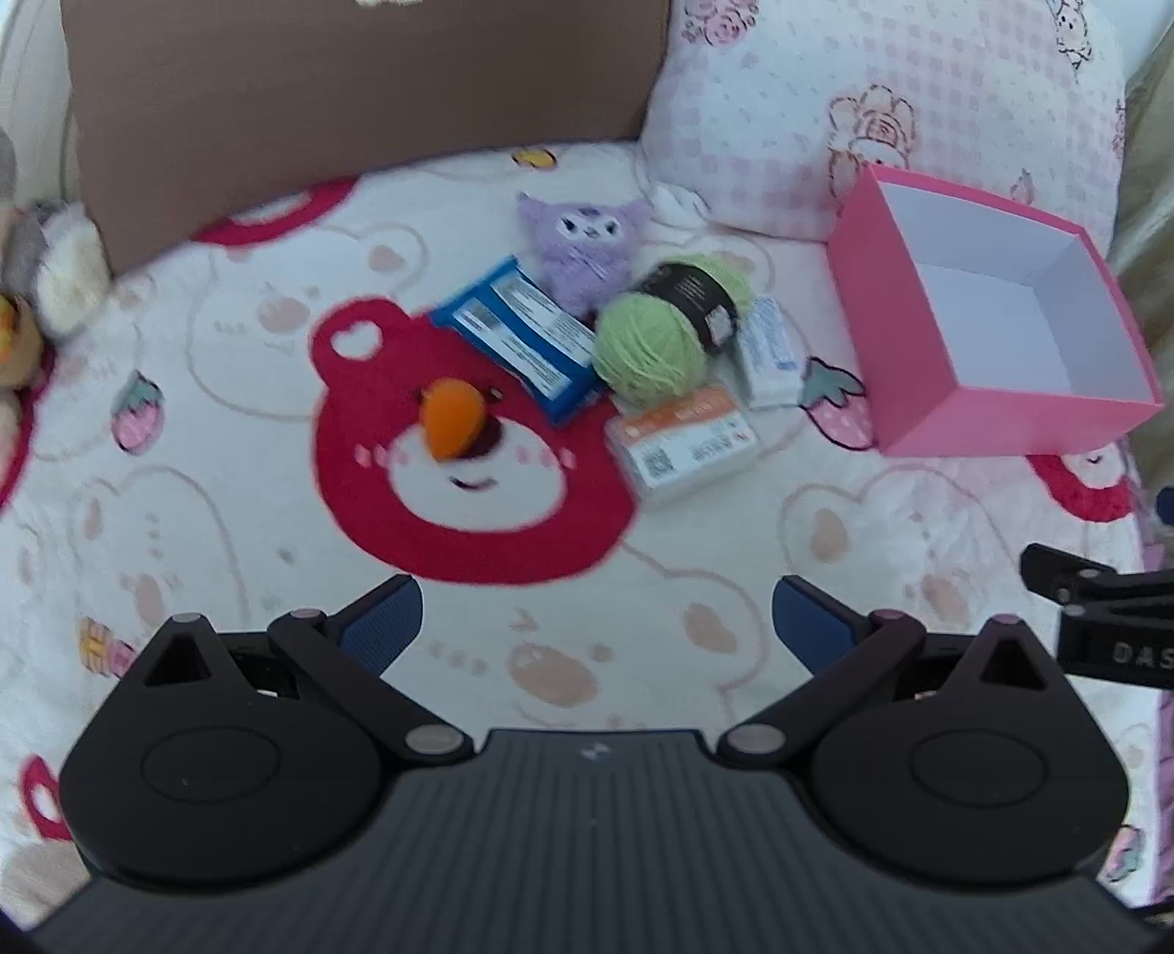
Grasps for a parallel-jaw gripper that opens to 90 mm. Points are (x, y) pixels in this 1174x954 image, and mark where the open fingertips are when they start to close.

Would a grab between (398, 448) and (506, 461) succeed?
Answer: No

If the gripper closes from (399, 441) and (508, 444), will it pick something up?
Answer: No

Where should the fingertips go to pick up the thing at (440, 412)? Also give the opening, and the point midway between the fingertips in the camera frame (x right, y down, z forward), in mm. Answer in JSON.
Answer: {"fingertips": [[415, 422], [497, 426]], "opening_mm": 57, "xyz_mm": [-90, -19, 354]}

